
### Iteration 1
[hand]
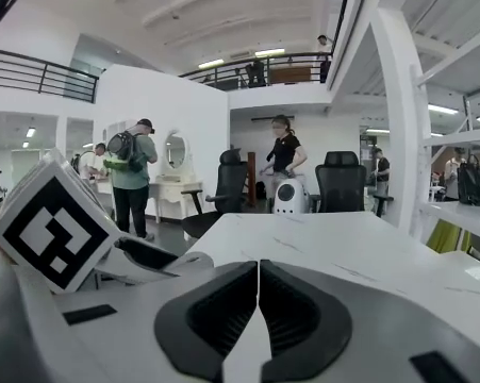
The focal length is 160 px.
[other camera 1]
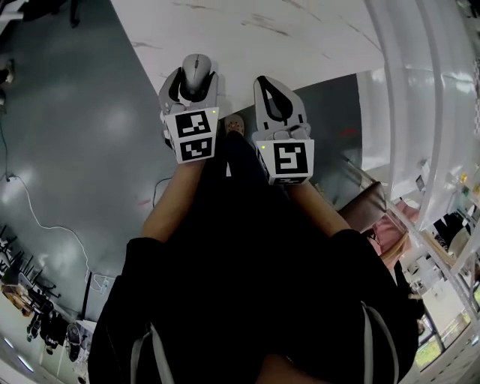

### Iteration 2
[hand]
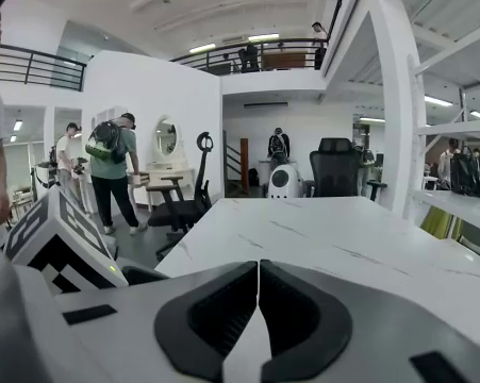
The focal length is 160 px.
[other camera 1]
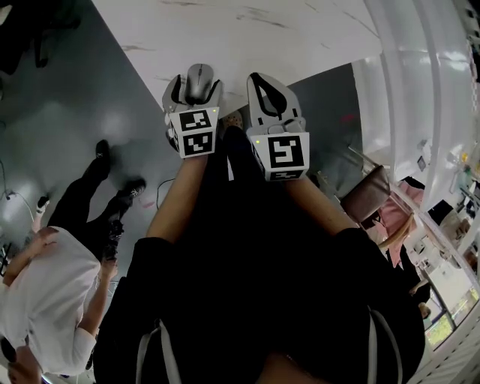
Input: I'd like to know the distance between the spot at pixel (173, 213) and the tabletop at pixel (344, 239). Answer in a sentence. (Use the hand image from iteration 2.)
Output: The segment joining the spot at pixel (173, 213) and the tabletop at pixel (344, 239) has a length of 124 centimetres.
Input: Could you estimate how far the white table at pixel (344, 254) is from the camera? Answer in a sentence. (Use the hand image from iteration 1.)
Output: From where the picture was taken, the white table at pixel (344, 254) is about 35 centimetres away.
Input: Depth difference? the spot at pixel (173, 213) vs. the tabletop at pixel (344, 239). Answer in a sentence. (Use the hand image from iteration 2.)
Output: The distance from the camera to the spot at pixel (173, 213) minus the distance to the tabletop at pixel (344, 239) comes out to 94 centimetres.
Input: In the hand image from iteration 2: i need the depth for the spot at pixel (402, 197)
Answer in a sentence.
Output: The spot at pixel (402, 197) has a depth from the camera of 81 centimetres.
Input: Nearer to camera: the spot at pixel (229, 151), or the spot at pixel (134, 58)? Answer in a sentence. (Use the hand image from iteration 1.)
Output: Of the two, the spot at pixel (229, 151) and the spot at pixel (134, 58), the one nearest the camera is the spot at pixel (229, 151).
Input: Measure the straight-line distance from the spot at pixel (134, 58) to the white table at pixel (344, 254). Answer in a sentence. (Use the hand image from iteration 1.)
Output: The white table at pixel (344, 254) lies at a distance from the spot at pixel (134, 58) of about 838 centimetres.
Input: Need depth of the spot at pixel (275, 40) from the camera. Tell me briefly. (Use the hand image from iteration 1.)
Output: The depth of the spot at pixel (275, 40) is 455 centimetres.
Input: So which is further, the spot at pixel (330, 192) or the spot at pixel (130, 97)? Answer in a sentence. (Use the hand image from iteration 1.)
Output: Of the spot at pixel (330, 192) and the spot at pixel (130, 97), the more distant from the viewpoint is the spot at pixel (130, 97).
